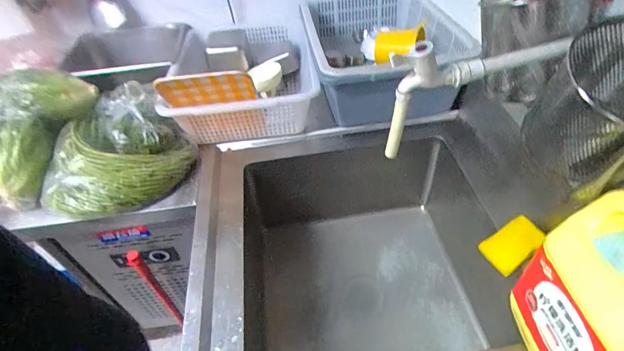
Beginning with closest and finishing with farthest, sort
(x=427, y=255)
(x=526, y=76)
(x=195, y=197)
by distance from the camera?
1. (x=526, y=76)
2. (x=195, y=197)
3. (x=427, y=255)

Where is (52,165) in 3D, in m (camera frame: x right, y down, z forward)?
(-0.581, -0.022, 0.807)

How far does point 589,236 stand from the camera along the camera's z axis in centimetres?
42.9

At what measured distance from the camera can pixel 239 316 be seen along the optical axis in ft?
2.010

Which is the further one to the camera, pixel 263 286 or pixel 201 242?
pixel 263 286

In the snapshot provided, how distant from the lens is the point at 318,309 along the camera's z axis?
3.167 ft

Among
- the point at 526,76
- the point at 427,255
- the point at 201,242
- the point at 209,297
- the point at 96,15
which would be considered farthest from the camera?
the point at 96,15

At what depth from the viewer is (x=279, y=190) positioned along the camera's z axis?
989mm

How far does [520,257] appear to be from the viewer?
0.647 metres

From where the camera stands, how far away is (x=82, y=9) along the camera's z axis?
1.068m

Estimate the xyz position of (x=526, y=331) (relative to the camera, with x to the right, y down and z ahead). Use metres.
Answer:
(0.323, 0.235, 0.542)

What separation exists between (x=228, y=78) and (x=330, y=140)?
0.312 meters

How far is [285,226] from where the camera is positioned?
1015 millimetres

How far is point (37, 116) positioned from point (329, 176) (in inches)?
28.02

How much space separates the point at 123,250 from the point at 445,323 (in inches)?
32.42

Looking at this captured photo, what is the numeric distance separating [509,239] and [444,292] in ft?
1.007

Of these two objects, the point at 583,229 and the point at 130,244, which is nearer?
the point at 583,229

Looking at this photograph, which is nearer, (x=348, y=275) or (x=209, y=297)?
(x=209, y=297)

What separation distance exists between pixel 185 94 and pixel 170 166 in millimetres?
168

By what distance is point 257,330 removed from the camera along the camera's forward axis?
37.32 inches

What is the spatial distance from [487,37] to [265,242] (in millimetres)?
700

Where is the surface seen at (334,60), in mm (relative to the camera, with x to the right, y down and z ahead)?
(71, -366, 1144)

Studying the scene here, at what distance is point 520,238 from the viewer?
65.2 cm
